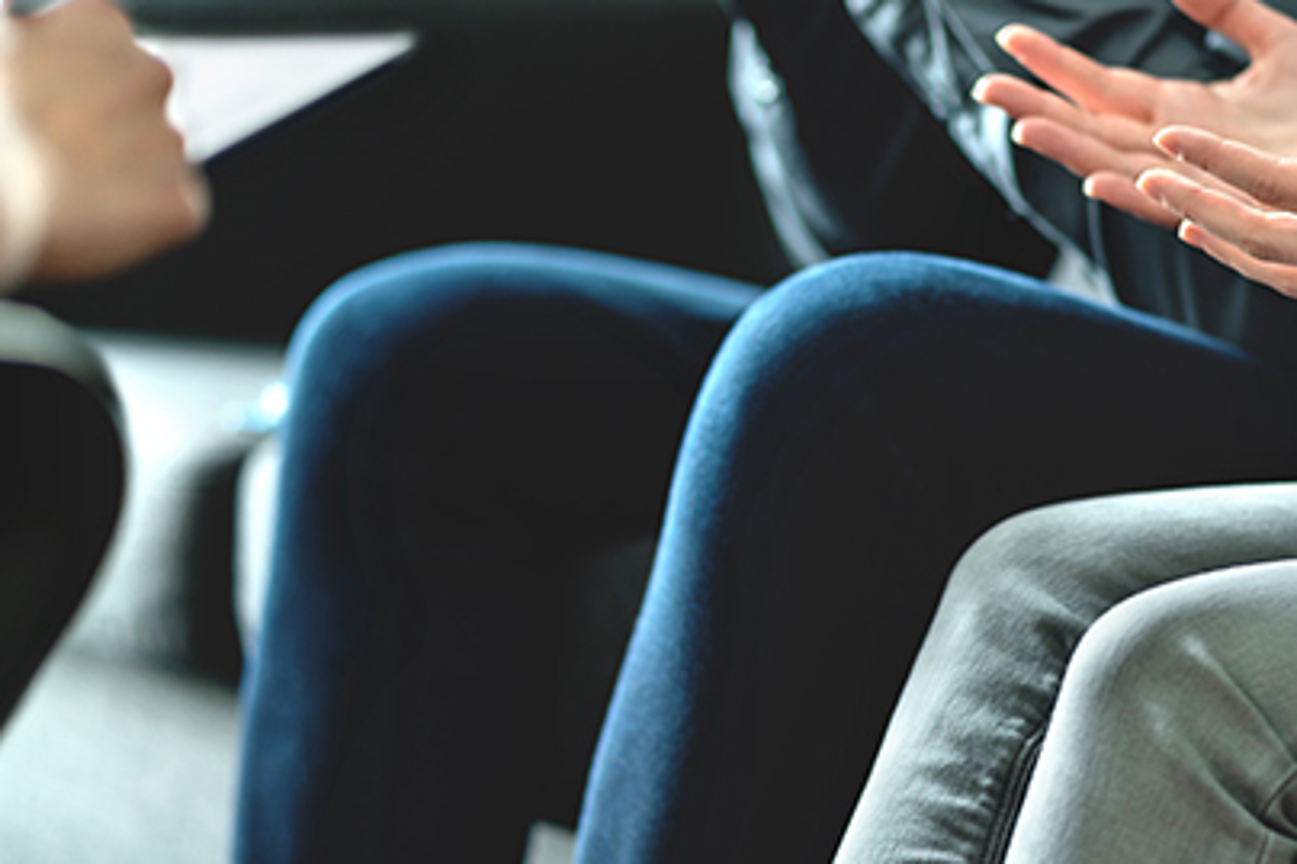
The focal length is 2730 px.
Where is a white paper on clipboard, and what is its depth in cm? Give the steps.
Position in the image: (261, 78)
Endpoints: (171, 101), (412, 43)
Span in the image = sqrt((412 - 171)^2 + (101 - 43)^2) = 248 px
Real span ≈ 11.3 cm
Depth = focal length * real span / span in the image = 2730 * 11.3 / 248 = 124.4 cm
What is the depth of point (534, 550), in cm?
110.7
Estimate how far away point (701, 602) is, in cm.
92.6
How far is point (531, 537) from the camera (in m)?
1.106
